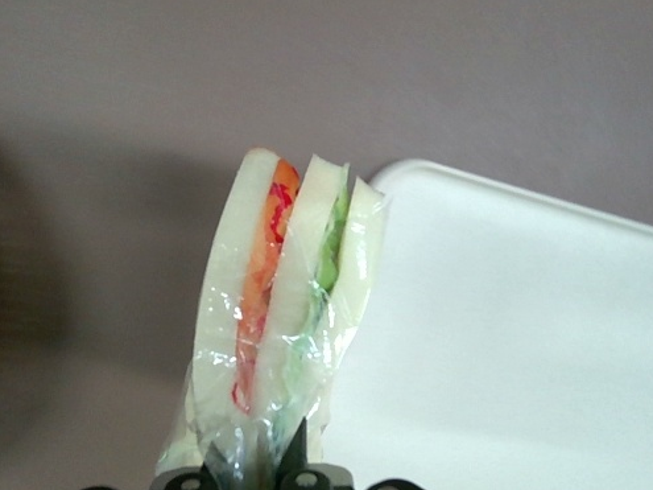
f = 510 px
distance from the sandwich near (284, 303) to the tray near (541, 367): 27.5 centimeters
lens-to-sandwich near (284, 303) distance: 14.8 centimeters
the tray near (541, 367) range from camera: 35.7 centimeters
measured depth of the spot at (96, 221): 33.6 centimeters
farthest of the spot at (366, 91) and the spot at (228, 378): The spot at (366, 91)
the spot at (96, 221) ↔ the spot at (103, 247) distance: 1.8 centimeters
